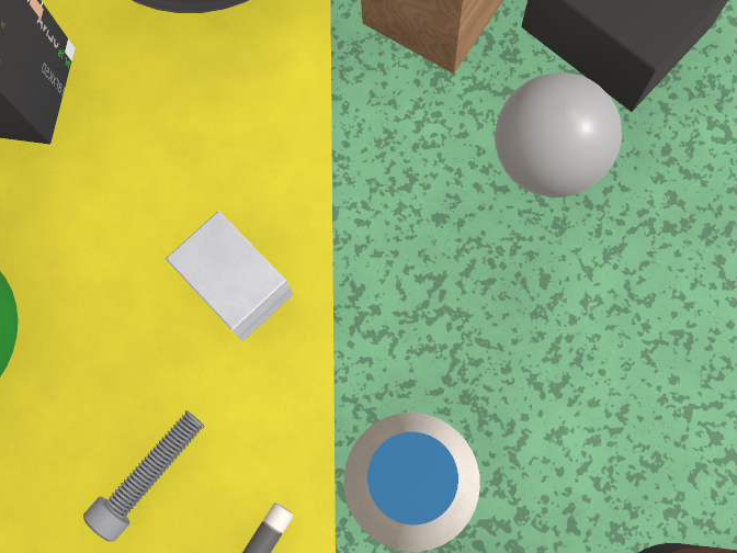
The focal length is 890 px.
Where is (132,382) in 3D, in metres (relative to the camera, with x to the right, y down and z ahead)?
(-0.112, 0.050, 0.421)

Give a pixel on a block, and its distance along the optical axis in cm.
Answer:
(230, 275), 40.3 cm

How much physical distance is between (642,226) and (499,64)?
0.108 metres

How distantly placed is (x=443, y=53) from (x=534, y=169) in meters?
0.085

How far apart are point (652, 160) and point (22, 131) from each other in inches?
12.22

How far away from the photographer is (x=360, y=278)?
0.431m

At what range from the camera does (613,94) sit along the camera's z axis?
44.6cm

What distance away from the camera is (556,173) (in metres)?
0.395

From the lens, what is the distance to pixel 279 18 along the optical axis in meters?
0.467

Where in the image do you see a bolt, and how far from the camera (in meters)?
(140, 481), 0.396 meters

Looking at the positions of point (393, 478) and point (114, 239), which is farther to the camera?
point (114, 239)

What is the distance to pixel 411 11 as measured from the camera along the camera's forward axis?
0.424m

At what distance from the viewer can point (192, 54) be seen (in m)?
0.464

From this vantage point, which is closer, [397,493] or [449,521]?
[397,493]

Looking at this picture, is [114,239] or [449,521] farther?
[114,239]

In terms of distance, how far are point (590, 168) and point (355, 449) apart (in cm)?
16.4

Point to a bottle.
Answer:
(411,482)

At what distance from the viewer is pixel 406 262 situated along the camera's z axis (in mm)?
432

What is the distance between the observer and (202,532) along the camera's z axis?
40.3 centimetres

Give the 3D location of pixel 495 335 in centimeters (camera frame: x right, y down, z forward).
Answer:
(5.9, 2.8, 42.2)
